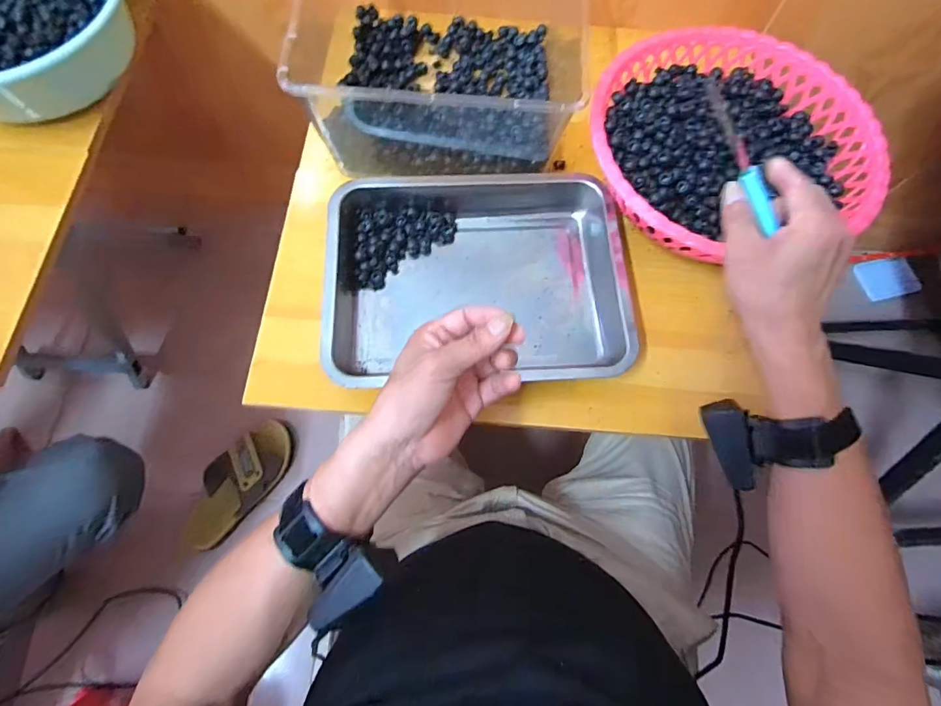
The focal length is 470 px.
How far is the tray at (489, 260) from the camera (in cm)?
51.0
